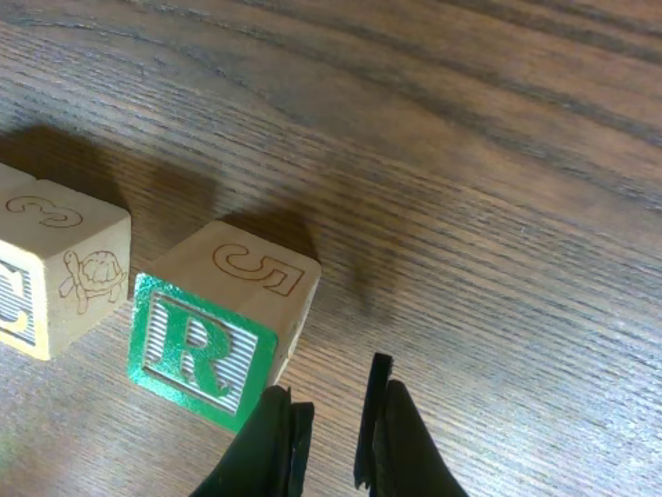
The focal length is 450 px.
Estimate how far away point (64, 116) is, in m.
0.112
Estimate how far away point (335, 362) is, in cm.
11.7
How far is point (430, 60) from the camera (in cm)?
8.3
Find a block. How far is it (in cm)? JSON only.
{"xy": [225, 290], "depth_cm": 8.9}
